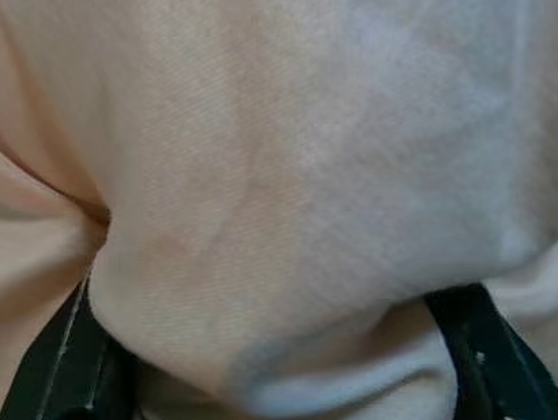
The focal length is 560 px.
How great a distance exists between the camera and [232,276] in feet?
0.198

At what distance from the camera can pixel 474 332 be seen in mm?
73

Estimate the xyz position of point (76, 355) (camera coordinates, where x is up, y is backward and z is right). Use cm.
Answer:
(-1.8, -6.9, -2.6)

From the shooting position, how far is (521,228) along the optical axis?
74 millimetres

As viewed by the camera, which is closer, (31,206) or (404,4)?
(404,4)

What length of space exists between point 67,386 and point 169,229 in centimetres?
2.4

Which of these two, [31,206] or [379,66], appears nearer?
[379,66]

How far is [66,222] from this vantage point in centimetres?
9.0

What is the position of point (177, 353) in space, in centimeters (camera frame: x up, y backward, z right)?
(-1.7, -6.5, -1.2)

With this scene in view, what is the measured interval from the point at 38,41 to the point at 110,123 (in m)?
0.017

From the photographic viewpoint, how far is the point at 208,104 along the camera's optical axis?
5.8 centimetres

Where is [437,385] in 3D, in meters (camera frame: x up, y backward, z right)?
(-0.022, -0.073, 0.020)

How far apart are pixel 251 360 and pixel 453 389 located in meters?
0.029

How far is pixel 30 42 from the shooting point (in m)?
0.071

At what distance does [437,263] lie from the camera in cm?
6.7

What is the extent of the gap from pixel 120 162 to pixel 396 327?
40 mm

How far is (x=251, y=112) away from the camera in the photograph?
0.058 meters

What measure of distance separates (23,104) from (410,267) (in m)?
0.062

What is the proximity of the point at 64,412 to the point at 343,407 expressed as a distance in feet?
0.110

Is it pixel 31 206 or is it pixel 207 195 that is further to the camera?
pixel 31 206

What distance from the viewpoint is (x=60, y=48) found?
0.216 ft
